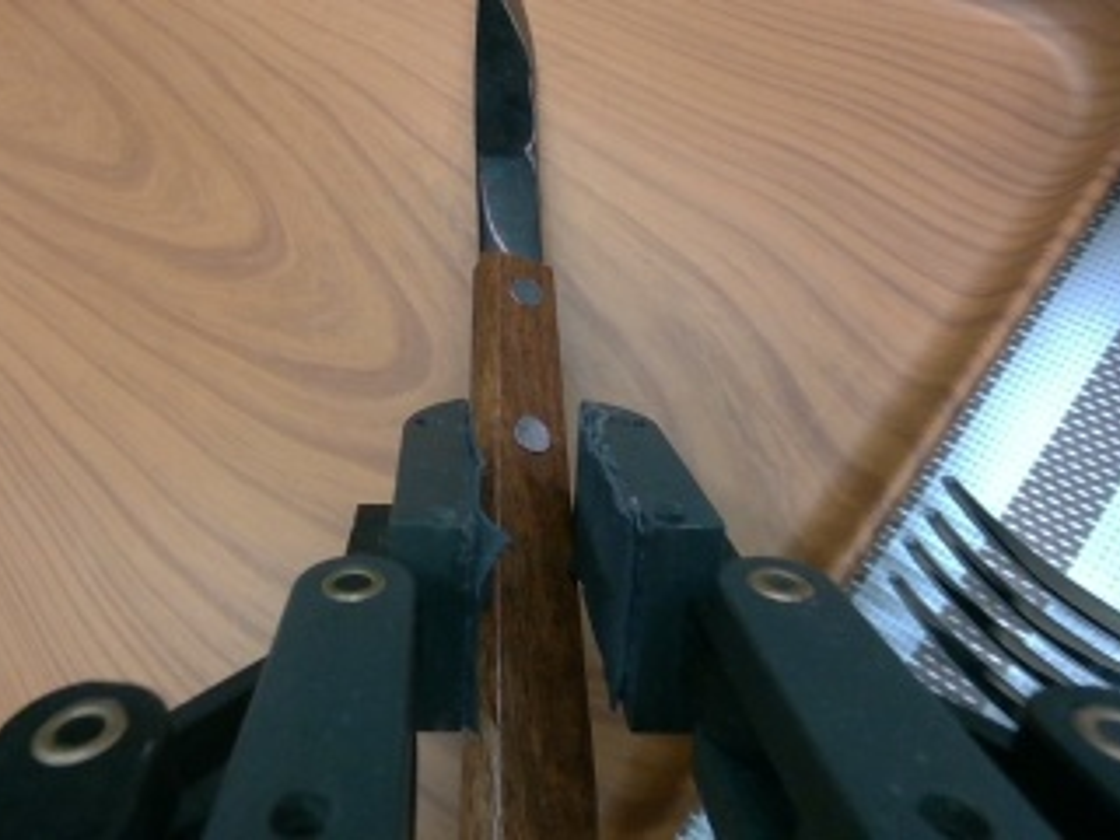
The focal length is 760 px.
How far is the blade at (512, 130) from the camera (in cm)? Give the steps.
True size: about 1.2 cm
Edges: (478, 132), (534, 130)
Size in pixels = sqrt((534 - 478)^2 + (132 - 130)^2) = 56 px
Depth = focal length * true size / size in pixels = 760 * 1.2 / 56 = 16.3 cm
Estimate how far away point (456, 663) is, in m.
0.073
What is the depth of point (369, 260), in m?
0.160
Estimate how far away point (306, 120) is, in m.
0.181
